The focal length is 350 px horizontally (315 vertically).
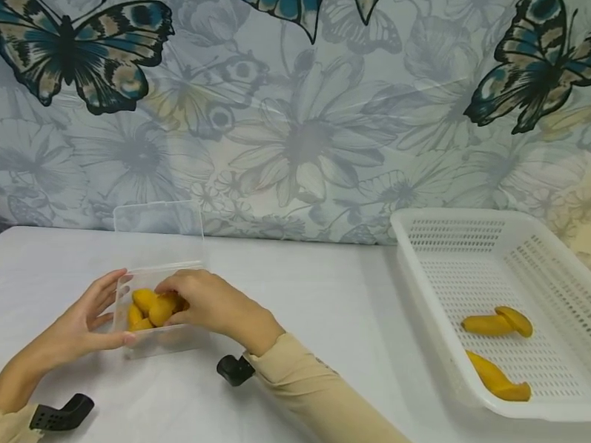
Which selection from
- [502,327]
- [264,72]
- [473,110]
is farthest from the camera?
[502,327]

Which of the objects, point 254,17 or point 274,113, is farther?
point 274,113

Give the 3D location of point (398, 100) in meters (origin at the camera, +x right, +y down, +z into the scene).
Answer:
(0.129, -0.170, 0.441)

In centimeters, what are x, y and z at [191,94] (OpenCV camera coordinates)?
(-13.8, -18.7, 44.0)

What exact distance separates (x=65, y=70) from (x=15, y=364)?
38.9cm

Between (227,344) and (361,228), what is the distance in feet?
1.00

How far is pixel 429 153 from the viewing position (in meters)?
0.52

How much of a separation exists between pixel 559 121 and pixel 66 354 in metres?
0.76

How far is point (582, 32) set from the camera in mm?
428

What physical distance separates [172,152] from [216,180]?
8.1 cm

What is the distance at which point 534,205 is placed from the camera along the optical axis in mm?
671

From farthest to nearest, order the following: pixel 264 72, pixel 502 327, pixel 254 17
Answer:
pixel 502 327 > pixel 264 72 > pixel 254 17

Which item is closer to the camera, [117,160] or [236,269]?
[117,160]

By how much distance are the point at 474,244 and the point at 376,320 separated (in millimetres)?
259

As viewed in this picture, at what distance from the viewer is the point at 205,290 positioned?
403 millimetres

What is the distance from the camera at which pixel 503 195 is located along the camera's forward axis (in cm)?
67.8

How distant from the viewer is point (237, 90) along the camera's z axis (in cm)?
42.3

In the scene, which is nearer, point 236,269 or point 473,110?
point 473,110

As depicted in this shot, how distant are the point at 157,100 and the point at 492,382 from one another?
1.978ft

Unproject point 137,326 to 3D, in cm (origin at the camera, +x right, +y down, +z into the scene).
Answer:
(-21.0, 15.4, 45.2)

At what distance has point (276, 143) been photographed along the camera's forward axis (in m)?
0.48

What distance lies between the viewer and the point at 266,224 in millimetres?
621

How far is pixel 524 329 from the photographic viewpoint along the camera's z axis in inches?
21.42
